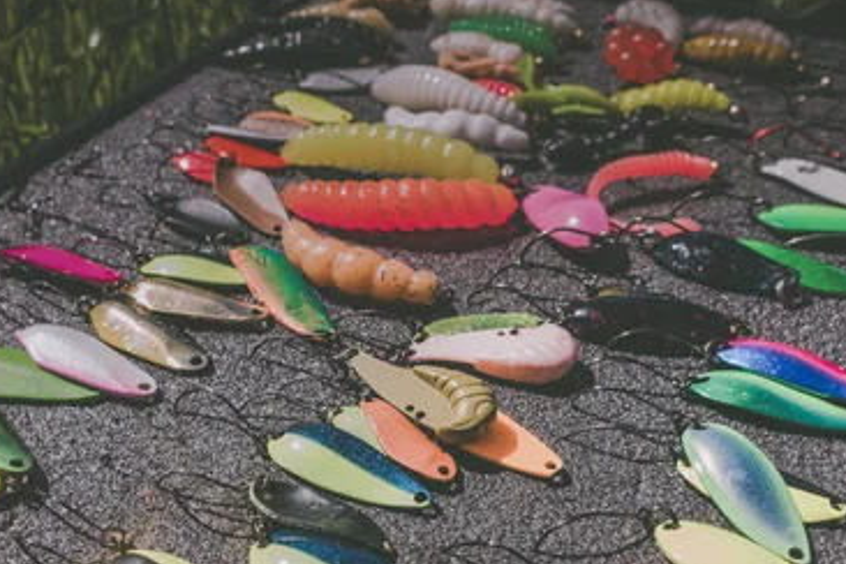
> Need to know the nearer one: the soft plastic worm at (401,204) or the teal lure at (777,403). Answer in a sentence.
The teal lure is nearer the lens.
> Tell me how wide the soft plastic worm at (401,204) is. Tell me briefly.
Somewhere near 8mm.
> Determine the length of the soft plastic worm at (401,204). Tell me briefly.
Approximately 40mm.
